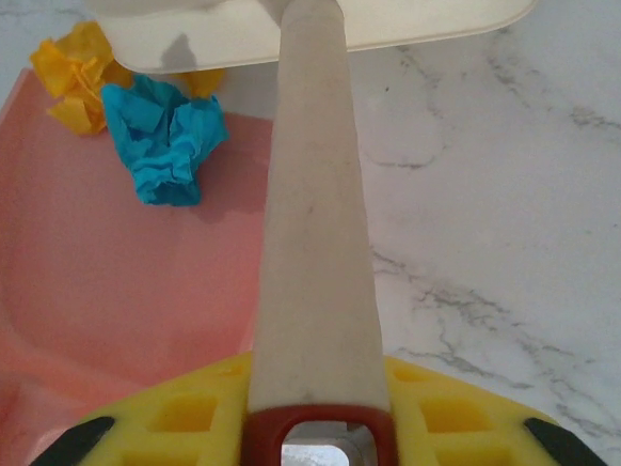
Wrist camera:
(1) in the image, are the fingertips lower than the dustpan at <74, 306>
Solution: Yes
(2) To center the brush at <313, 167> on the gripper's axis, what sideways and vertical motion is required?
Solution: Left: 0.2 centimeters / up: 4.1 centimeters
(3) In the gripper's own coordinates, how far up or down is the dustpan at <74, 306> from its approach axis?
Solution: Down: 4.6 centimeters
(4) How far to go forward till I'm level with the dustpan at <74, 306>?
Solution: About 8.4 centimeters
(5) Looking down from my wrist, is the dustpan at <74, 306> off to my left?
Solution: Yes
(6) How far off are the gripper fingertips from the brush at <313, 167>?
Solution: About 4.6 centimeters
